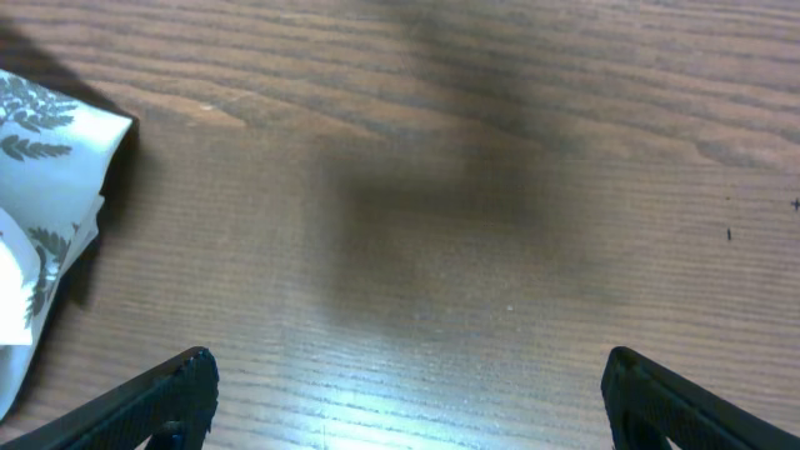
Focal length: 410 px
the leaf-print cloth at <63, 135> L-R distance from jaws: 16 centimetres left
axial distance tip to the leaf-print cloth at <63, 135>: 12 centimetres
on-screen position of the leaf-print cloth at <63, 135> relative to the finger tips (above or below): above
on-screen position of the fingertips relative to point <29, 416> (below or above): above
